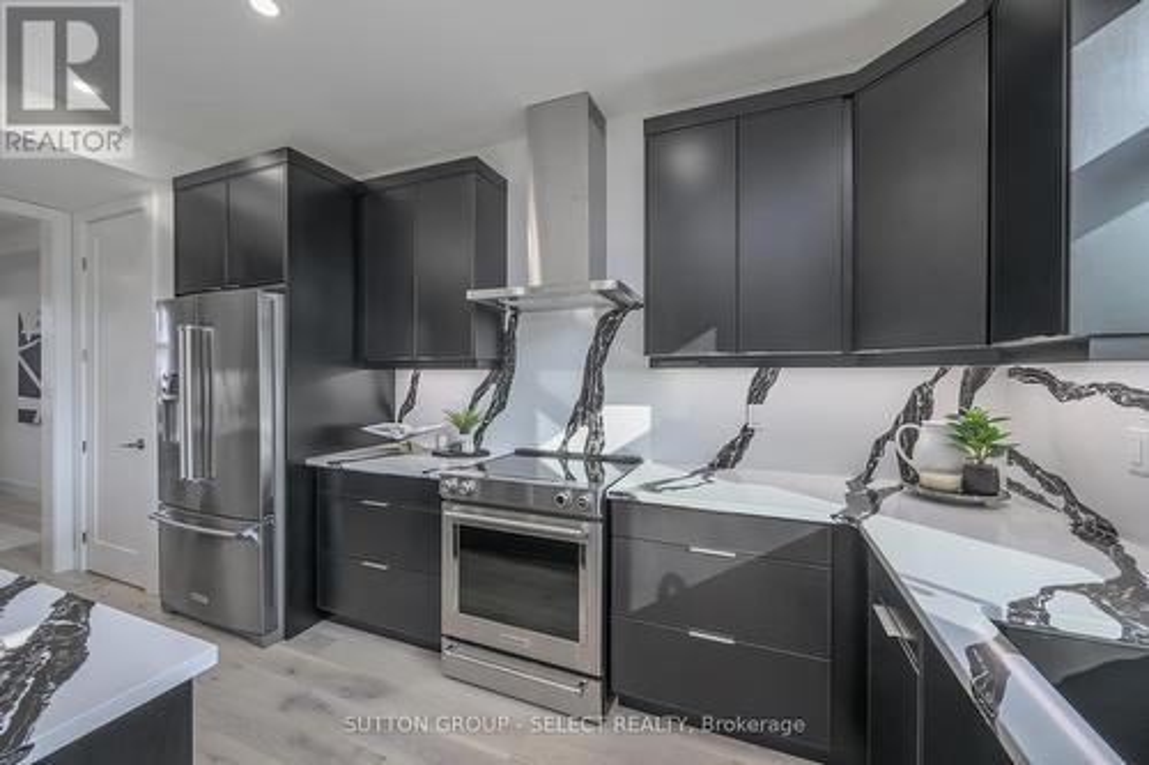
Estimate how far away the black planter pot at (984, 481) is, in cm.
166.8
